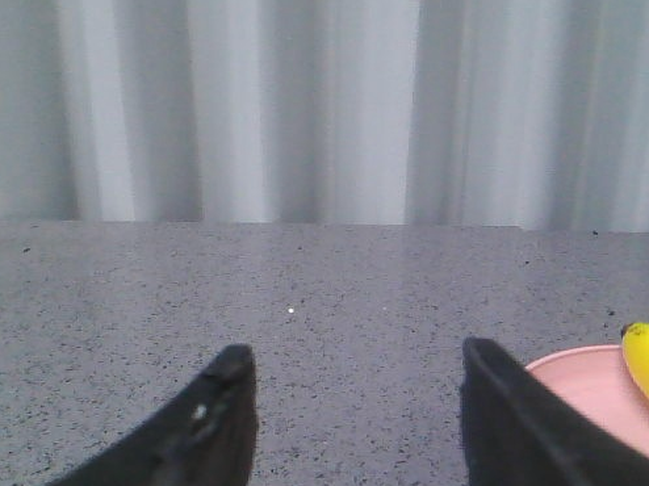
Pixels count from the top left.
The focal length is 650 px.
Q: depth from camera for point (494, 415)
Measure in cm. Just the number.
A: 9.9
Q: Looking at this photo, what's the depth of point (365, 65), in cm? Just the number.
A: 64.6
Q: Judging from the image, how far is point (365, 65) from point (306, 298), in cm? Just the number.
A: 26.0
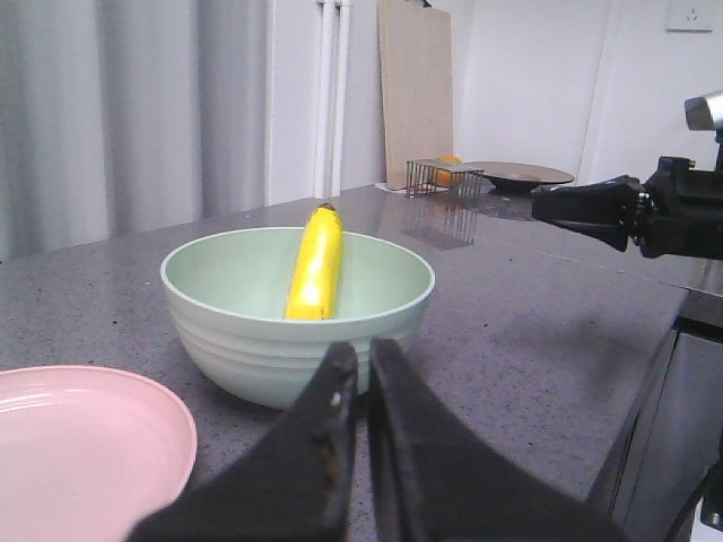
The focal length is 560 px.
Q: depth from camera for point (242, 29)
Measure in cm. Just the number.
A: 83.9
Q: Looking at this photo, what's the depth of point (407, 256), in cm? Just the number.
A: 46.0
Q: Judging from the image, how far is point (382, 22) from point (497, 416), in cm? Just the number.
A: 86.8
